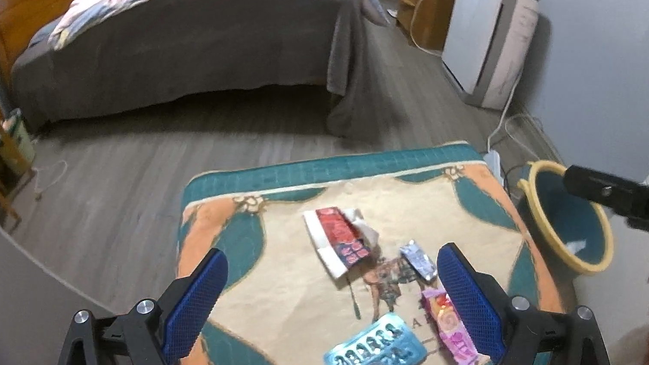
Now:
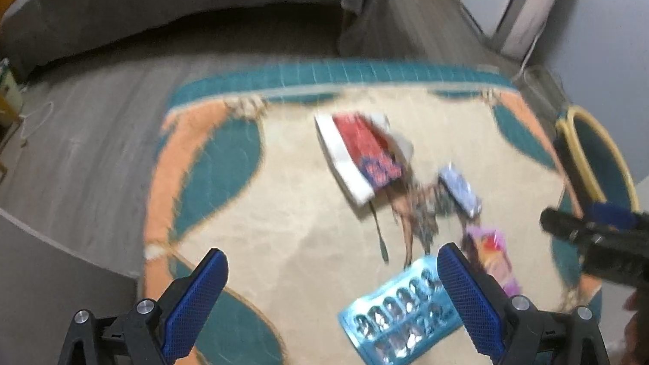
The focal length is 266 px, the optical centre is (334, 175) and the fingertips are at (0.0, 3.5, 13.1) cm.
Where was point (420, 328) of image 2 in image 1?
out of view
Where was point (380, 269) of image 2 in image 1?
[353, 324]
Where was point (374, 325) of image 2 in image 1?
[350, 363]
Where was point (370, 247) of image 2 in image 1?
[346, 308]
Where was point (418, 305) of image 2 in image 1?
[383, 349]
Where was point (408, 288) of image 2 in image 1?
[374, 336]
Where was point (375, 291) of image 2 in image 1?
[350, 339]
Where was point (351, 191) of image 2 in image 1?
[330, 269]
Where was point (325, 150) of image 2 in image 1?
[311, 238]
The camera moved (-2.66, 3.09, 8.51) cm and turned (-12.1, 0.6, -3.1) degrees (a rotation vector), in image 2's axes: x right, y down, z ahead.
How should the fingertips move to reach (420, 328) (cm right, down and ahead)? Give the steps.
Match in image 1: out of view, so can't triangulate
Estimated depth ≈ 17.5 cm
Right of the camera ≈ 6.7 cm
Down from the camera ≈ 12.0 cm
Offset = (right, down, depth) − fingertips = (6.7, 12.0, 17.5) − (0.0, 3.5, 13.1) = (6.7, 8.5, 4.4) cm
Would closing now pinch that exact spot? no
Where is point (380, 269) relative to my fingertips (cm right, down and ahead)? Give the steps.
Match in image 1: (353, 324)
Lens distortion: significant, but it mostly cancels in the depth
With the camera's turn undone = (353, 324) rotated by (12.1, -0.6, 3.1) degrees = (343, 258)
Parallax in x = 343 − 380 = -37 px
Pixels from centre = 343 − 334 = 9 px
Depth = (focal length × move right − pixels from centre × move ahead) ÷ parallax = (266 × (-2.66) − 9 × 8.51) ÷ (-37) = (-707.56 − 76.59) ÷ (-37) = -784.15 ÷ (-37) = 21.2 cm
Right of the camera ≈ 3.8 cm
Down from the camera ≈ 7.9 cm
Offset = (right, down, depth) − fingertips = (3.8, 7.9, 21.2) − (0.0, 3.5, 13.1) = (3.8, 4.4, 8.1) cm
Would closing now pinch that exact spot? no
